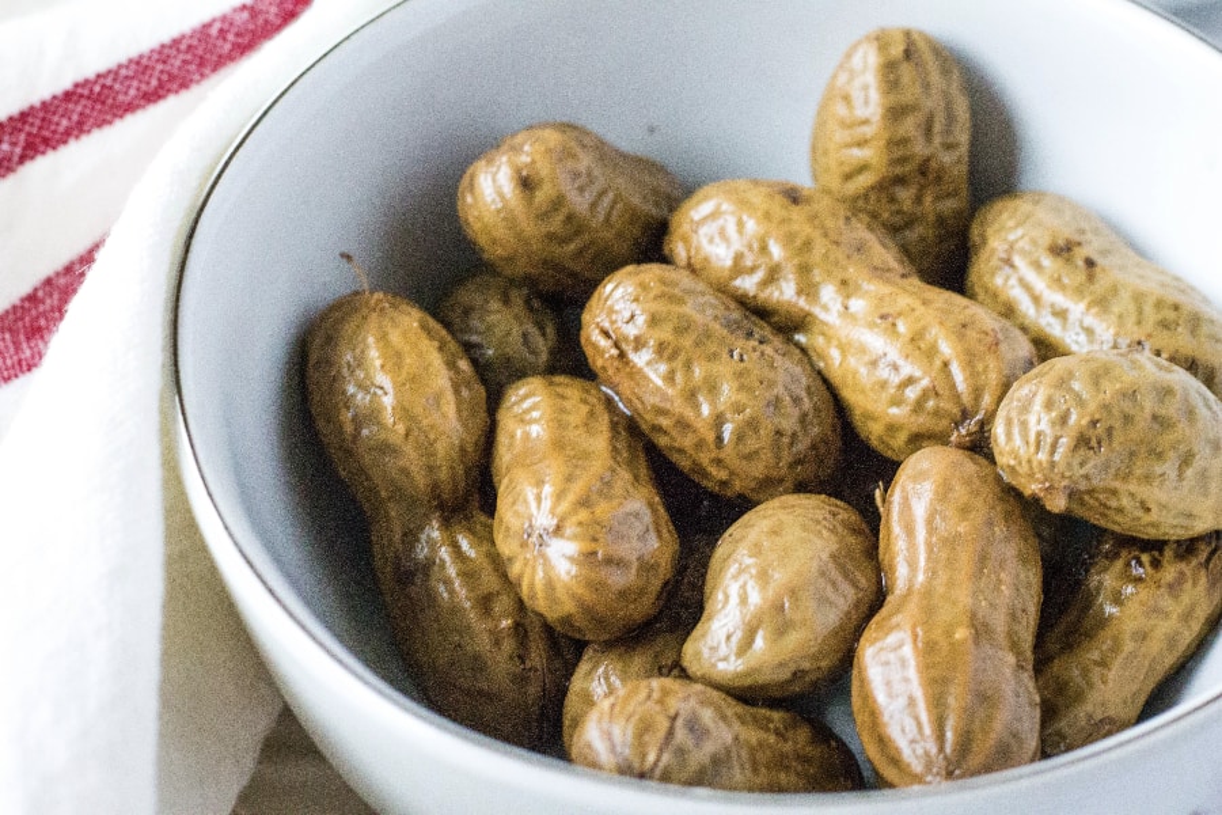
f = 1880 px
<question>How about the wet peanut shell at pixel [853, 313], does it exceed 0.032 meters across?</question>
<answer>no</answer>
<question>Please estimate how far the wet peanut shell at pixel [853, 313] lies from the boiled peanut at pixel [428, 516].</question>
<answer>about 0.044 meters</answer>
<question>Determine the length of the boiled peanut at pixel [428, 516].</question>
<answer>about 0.043 meters</answer>
